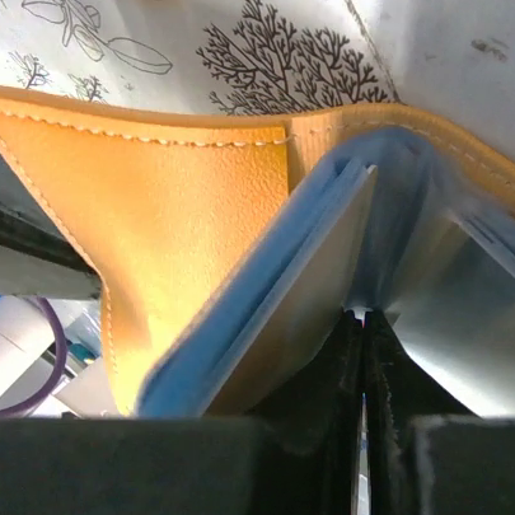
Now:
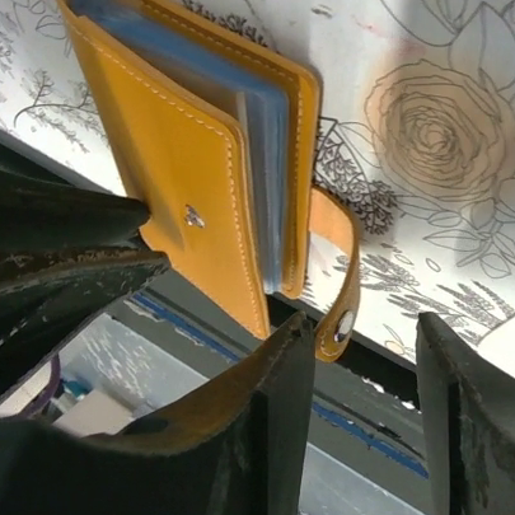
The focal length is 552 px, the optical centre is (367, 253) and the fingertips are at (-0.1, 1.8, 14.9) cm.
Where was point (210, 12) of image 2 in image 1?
[288, 20]
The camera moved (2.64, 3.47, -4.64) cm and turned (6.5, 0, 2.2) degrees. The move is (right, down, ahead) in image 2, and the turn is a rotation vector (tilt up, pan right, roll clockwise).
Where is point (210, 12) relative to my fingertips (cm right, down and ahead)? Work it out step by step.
Same point in image 1: (288, 20)
Lens distortion: small
Corrected for the turn = (288, 20) rotated by (-6.5, 0, -2.2) degrees = (284, 94)
Parallax in y = 94 − 12 = 82 px
Pixels from centre = 94 − 253 = -159 px
Depth = (focal length × move down − pixels from centre × move ahead) ÷ parallax = (552 × 3.47 − (-159) × (-4.64)) ÷ 82 = (1915.44 − 737.76) ÷ 82 = 1177.68 ÷ 82 = 14.4 cm
Right of the camera = (x − centre x) × depth ÷ focal length = (210 − 367) × 14.4 ÷ 552 = -4.1 cm
Down from the camera = (y − centre y) × depth ÷ focal length = (12 − 253) × 14.4 ÷ 552 = -6.3 cm
From the fingertips = (right, down, depth) − fingertips = (-4.1, -6.3, 14.4) − (-0.1, 1.8, 14.9) = (-4.0, -8.1, -0.5) cm
Between the fingers? no
